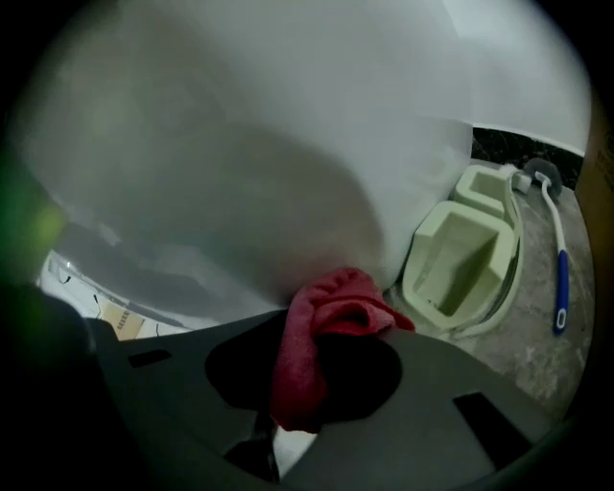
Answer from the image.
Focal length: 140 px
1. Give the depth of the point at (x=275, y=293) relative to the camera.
10.0 cm
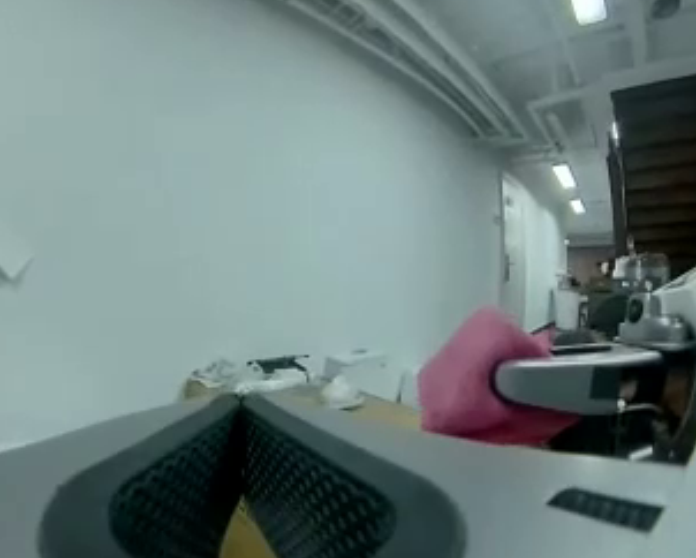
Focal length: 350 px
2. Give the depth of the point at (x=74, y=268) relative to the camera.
86.2 cm
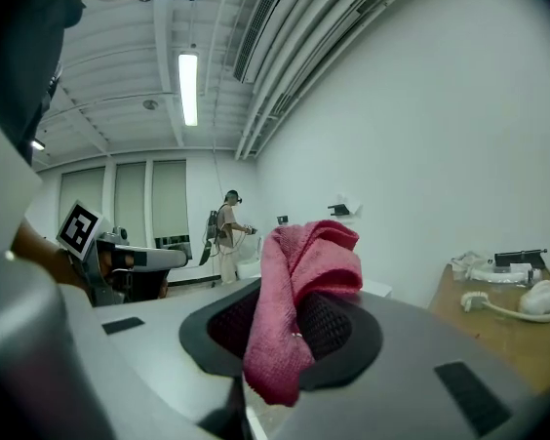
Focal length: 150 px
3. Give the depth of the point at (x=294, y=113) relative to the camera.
163.2 cm
